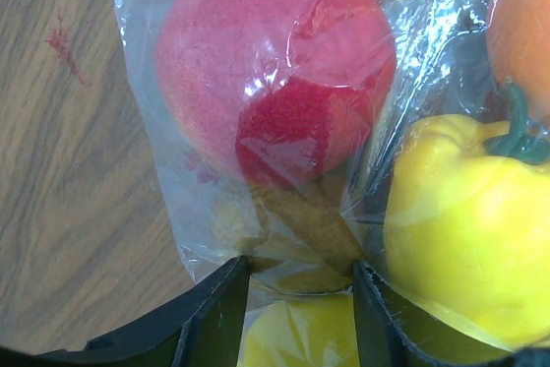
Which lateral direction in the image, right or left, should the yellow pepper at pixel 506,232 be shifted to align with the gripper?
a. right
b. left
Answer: b. left
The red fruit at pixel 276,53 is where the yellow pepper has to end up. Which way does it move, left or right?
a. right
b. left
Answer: b. left
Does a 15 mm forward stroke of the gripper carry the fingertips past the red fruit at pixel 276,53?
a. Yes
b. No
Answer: b. No
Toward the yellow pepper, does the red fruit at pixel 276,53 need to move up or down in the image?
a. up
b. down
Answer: b. down
